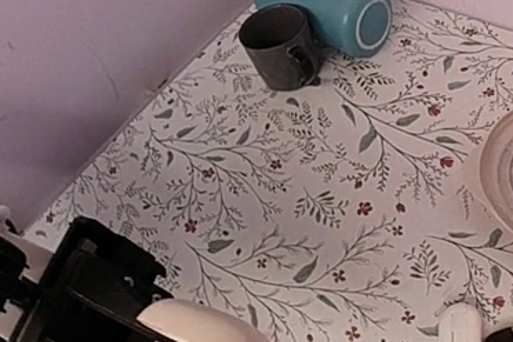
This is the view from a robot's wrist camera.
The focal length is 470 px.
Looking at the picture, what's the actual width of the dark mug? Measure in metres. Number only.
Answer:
0.082
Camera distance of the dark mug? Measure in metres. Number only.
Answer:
0.604
